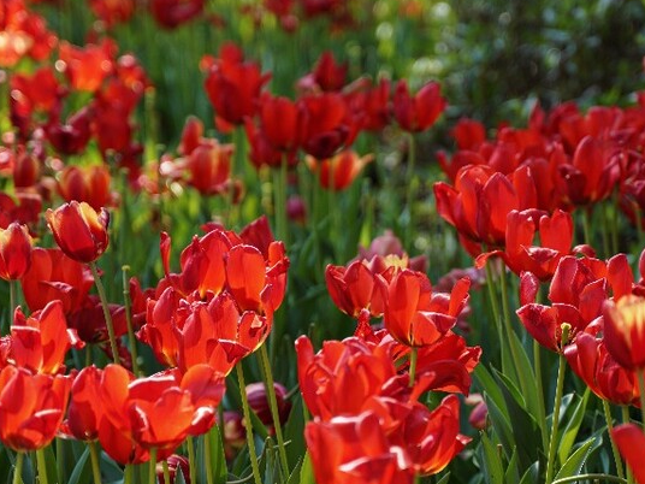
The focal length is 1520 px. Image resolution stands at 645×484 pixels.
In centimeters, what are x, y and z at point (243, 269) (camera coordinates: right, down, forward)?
(-10, 4, 201)

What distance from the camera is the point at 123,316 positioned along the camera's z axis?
2.28 m

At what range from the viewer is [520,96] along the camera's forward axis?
5366 millimetres

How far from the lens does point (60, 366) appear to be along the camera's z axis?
1875mm

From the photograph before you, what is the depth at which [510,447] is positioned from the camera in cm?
229

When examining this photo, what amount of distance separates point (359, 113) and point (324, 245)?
31 cm

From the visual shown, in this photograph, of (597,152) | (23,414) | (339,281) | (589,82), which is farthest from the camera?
(589,82)

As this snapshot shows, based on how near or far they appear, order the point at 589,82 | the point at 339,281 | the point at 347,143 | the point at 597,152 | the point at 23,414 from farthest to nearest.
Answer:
1. the point at 589,82
2. the point at 347,143
3. the point at 597,152
4. the point at 339,281
5. the point at 23,414

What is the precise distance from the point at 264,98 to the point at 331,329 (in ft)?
1.66

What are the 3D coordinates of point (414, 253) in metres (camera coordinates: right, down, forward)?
(0.23, 0.03, 3.81)

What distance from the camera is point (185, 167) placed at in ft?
11.0

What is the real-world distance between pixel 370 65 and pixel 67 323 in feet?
14.3

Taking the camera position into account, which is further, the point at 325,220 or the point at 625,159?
the point at 325,220

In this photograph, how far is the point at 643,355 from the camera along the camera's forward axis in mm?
1596

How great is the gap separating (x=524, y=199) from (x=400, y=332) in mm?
520

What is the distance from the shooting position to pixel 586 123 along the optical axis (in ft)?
9.79

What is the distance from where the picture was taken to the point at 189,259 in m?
2.03

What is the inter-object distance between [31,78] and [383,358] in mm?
2499

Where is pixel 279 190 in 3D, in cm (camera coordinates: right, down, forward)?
(-9, -10, 315)

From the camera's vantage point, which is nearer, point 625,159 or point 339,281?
point 339,281

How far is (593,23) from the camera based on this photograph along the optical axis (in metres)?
4.93

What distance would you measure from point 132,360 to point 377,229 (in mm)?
1997
